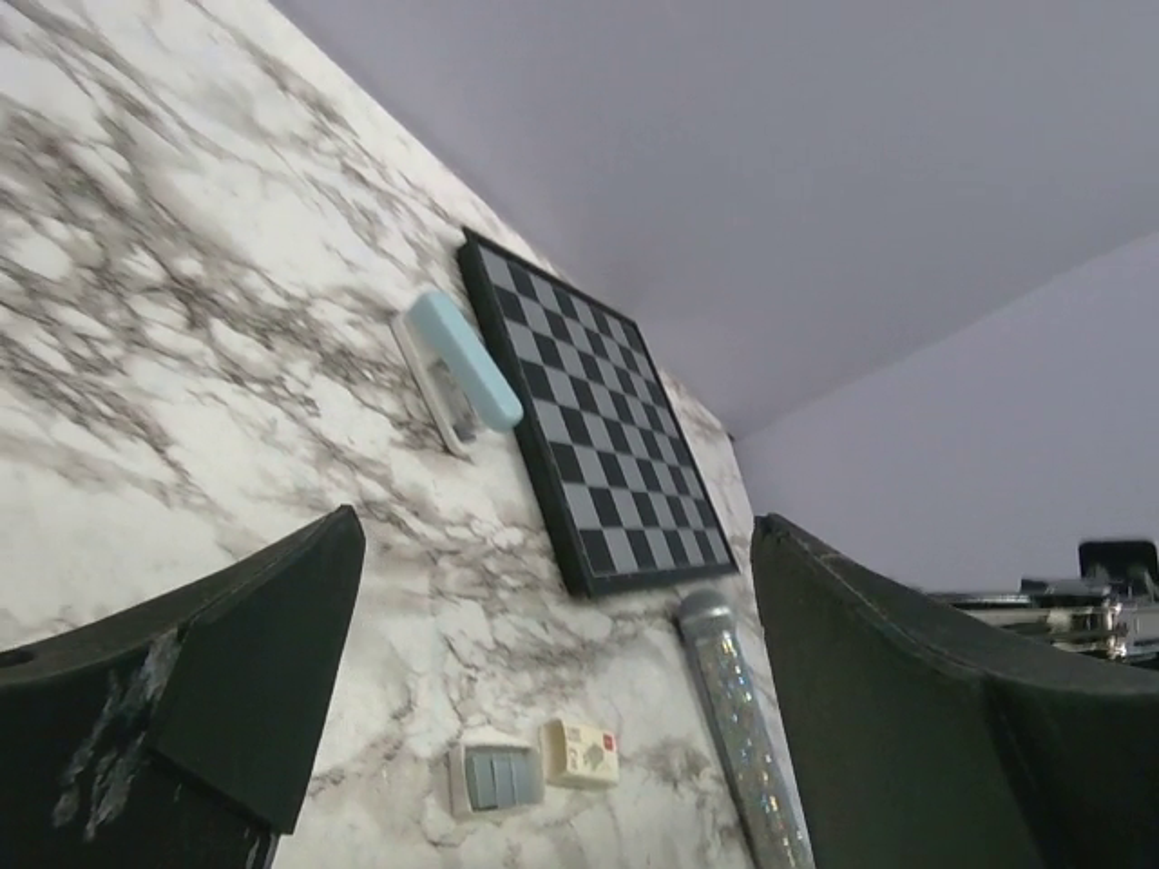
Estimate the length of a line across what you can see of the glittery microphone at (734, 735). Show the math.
True span ≈ 4.1 cm
Edge pixels: (716, 742), (764, 726)
Span in pixels = sqrt((764 - 716)^2 + (742 - 726)^2) = 51 px
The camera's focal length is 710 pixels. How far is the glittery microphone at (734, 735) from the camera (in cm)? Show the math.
Depth = focal length * true span / span in pixels = 710 * 4.1 / 51 = 57.1 cm
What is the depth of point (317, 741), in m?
0.126
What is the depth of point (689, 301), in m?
0.849
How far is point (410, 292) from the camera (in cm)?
50.7
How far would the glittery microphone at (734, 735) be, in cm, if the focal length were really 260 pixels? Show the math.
Depth = focal length * true span / span in pixels = 260 * 4.1 / 51 = 20.9 cm
